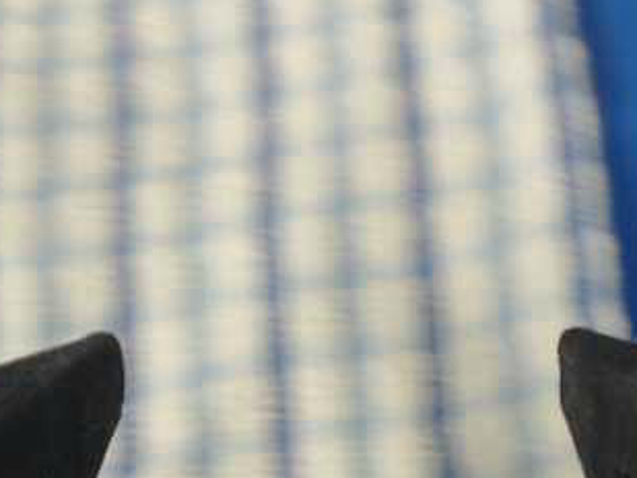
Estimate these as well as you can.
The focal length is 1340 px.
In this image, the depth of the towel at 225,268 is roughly 232 millimetres.
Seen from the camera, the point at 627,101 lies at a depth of 236 millimetres.
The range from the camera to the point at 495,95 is 237 millimetres.
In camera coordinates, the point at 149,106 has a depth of 247 millimetres.
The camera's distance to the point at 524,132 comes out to 233 millimetres.
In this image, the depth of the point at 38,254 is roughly 238 millimetres.
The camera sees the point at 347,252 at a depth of 229 millimetres.
